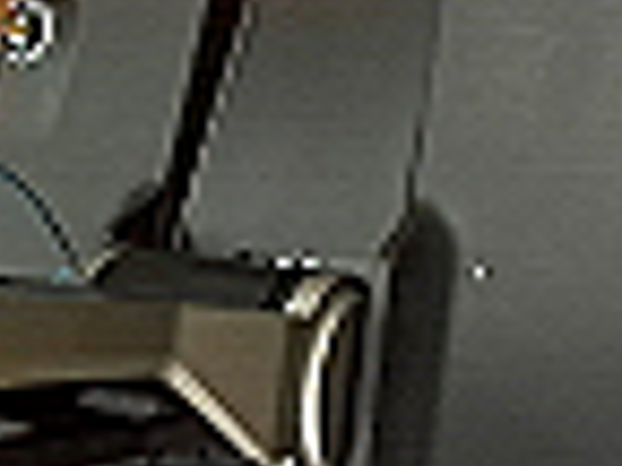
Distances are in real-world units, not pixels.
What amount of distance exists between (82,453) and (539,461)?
0.24m

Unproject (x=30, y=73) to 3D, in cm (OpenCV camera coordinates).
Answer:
(-24.1, -13.8, 66.7)

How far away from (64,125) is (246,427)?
0.36m

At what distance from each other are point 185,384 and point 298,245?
0.21 metres

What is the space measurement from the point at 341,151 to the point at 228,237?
10.4 cm

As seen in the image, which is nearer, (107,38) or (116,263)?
(116,263)

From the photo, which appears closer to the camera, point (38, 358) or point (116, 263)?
point (38, 358)

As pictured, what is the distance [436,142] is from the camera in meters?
0.49

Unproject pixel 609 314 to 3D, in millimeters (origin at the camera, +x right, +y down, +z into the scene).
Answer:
(161, 44, 426)

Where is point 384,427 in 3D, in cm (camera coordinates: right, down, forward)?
(4.2, 11.2, 45.2)

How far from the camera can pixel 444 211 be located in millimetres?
473

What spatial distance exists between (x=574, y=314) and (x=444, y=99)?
0.511 feet

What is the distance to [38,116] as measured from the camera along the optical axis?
0.65 metres

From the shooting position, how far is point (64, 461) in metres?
0.31

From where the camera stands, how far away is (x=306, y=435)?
399 mm

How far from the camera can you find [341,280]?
422 mm

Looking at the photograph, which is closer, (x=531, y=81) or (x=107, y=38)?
(x=531, y=81)

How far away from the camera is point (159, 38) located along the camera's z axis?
0.62 meters

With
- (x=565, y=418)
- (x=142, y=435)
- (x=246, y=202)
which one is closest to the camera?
(x=142, y=435)

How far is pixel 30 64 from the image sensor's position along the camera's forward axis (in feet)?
2.19

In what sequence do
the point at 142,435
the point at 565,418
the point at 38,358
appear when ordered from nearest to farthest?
the point at 38,358
the point at 142,435
the point at 565,418

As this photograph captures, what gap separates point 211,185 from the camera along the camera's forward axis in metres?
0.60

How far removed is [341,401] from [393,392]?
0.162 ft
